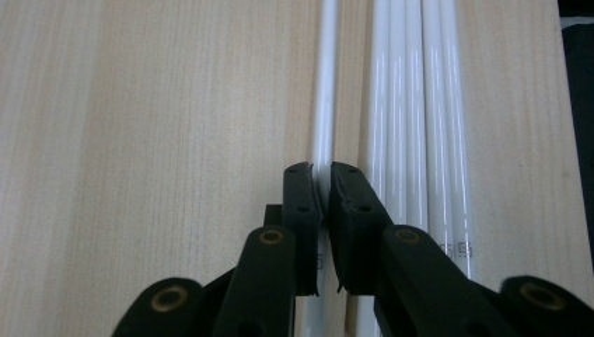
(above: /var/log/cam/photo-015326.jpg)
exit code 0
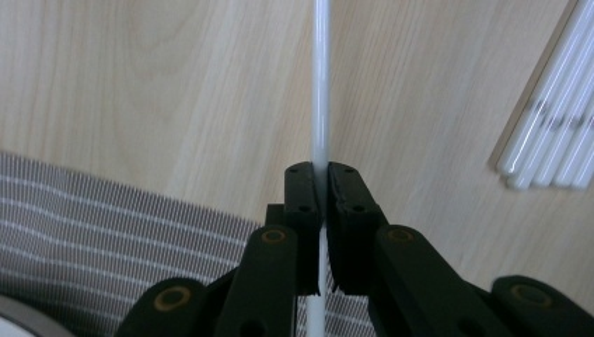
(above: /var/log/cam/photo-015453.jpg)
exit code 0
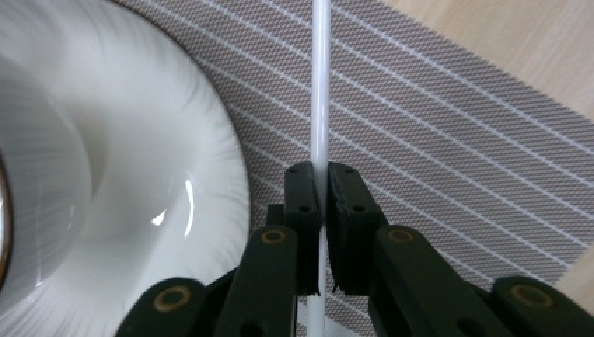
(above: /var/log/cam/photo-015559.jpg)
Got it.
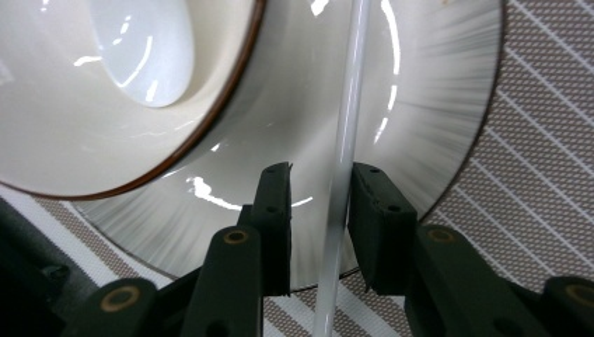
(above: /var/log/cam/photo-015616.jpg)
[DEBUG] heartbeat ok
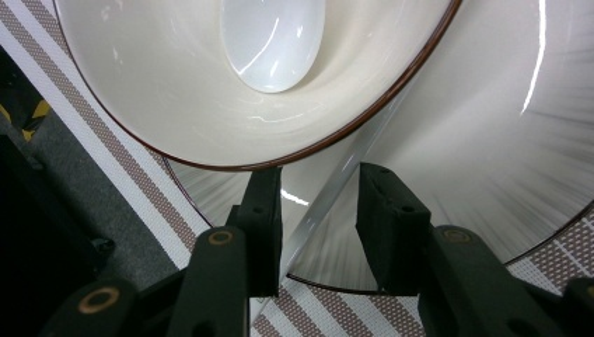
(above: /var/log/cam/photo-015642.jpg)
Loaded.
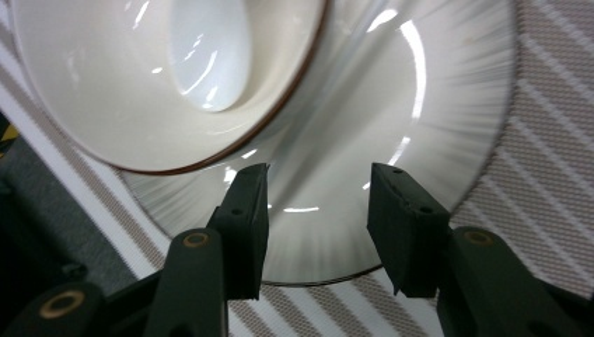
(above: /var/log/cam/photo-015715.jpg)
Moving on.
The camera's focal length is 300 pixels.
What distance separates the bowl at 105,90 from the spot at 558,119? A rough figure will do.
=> 19 cm or so.
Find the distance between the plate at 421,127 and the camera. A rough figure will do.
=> Its depth is about 13 cm.
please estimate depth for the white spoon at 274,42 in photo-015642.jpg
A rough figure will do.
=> Somewhere near 12 cm.
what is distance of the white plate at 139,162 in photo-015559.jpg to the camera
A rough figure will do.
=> I'd say 15 cm.
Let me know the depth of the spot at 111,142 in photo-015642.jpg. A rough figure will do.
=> The camera is 19 cm from the spot at 111,142 in photo-015642.jpg.
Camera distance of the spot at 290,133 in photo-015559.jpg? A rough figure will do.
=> 15 cm, roughly.
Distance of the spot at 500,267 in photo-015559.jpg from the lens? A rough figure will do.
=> 15 cm, roughly.
